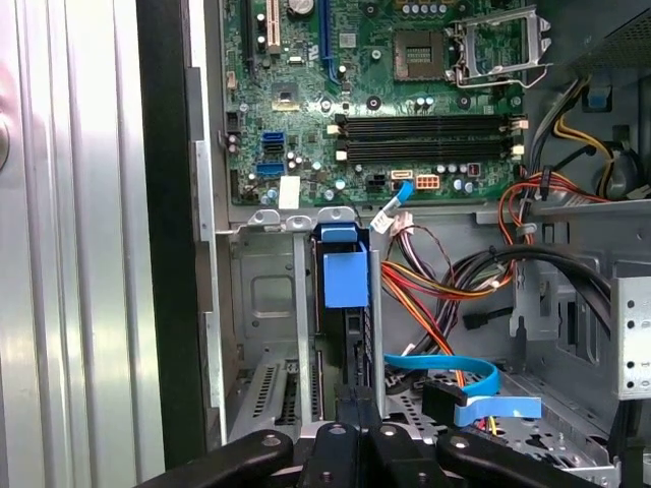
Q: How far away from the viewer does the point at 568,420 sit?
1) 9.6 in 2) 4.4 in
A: 1) 9.6 in
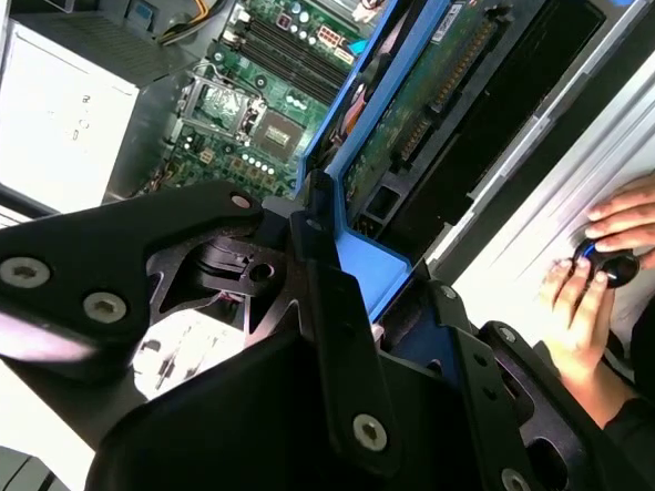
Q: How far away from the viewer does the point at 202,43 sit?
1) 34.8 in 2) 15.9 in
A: 2) 15.9 in
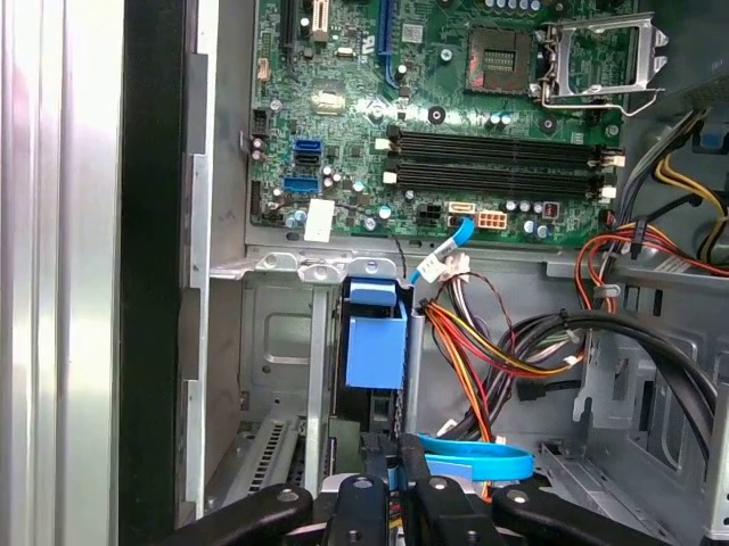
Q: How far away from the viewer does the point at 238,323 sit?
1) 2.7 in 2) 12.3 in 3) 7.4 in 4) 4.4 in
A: 2) 12.3 in
